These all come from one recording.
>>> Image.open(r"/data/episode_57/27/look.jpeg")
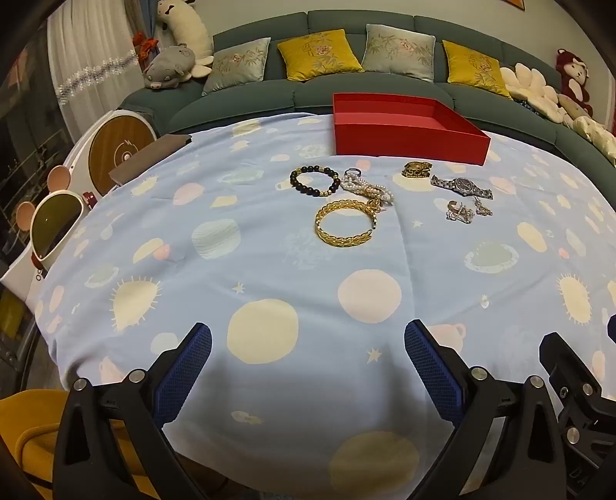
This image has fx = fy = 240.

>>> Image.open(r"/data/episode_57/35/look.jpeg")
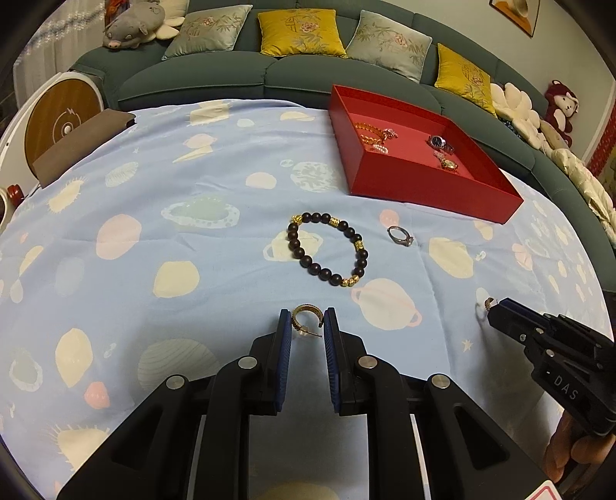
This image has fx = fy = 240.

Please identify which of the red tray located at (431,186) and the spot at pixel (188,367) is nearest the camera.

The spot at pixel (188,367)

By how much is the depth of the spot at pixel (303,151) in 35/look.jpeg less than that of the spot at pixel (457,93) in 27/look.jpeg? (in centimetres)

49.2 centimeters

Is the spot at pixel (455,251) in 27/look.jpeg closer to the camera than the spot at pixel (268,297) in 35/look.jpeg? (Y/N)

N

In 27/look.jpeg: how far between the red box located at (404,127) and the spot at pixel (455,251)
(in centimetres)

18.5 centimeters

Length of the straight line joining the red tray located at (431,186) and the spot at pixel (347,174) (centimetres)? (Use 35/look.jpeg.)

8.5 centimeters

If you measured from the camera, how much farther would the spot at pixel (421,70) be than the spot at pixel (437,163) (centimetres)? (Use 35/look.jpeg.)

55.9 centimeters

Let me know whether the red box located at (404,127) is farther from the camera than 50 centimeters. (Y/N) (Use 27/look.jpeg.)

N

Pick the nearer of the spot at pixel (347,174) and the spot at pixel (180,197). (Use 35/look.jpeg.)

The spot at pixel (180,197)

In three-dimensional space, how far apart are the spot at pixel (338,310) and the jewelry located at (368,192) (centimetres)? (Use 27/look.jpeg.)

13.6 centimeters

